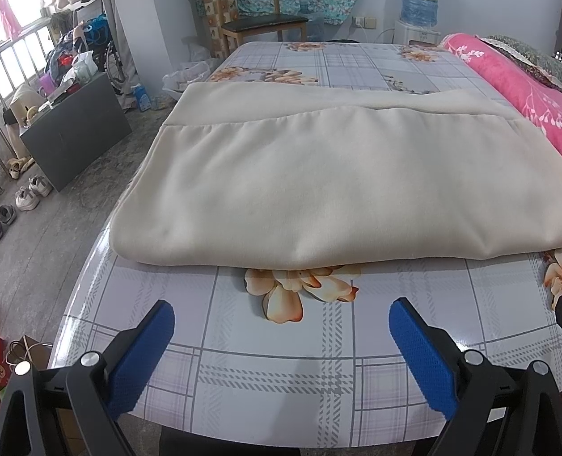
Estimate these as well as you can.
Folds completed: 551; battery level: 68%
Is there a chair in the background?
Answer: Yes, a wooden one.
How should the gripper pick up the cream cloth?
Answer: Pinch an edge and lift gently.
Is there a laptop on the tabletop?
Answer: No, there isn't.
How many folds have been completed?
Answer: 551 folds
I need the depth offset of point column 511, row 140 relative to the point at column 280, row 390, please.
Answer: Approximately 6.8cm
